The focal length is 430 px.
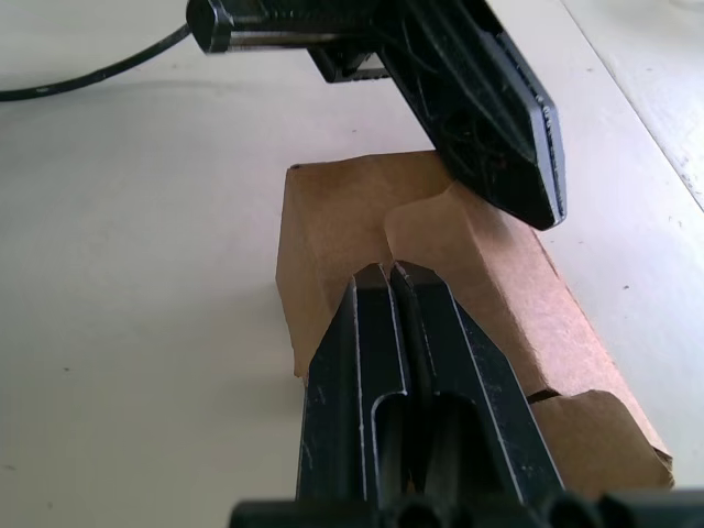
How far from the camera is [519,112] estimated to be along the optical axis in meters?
0.109

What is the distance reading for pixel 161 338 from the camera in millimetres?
152

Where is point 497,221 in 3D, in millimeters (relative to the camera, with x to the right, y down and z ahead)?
(42, -10, 121)

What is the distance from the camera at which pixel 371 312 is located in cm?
7.4

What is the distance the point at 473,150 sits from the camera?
0.120 m

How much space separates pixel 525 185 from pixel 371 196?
0.135 ft

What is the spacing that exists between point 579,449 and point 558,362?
1.8 cm

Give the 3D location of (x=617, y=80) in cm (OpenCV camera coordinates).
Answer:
(17.5, -11.4, 27.8)

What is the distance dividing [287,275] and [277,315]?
0.082 feet

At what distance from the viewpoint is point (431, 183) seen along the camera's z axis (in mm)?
124

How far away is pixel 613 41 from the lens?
30.3cm

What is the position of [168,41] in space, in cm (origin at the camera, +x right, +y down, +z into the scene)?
(-9.5, -11.4, 22.9)

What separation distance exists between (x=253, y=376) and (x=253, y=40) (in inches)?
4.08

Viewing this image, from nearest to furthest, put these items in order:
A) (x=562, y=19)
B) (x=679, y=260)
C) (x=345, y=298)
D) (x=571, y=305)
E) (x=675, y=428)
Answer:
(x=345, y=298), (x=571, y=305), (x=675, y=428), (x=679, y=260), (x=562, y=19)

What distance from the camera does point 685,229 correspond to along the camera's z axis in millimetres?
215

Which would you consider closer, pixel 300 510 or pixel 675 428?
pixel 300 510

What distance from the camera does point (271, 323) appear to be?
6.28 inches

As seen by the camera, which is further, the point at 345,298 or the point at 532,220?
the point at 532,220

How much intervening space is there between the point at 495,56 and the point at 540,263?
55 millimetres

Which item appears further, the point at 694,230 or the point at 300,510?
the point at 694,230

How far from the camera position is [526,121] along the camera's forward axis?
4.27 inches

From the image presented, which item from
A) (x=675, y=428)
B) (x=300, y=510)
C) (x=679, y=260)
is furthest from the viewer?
(x=679, y=260)
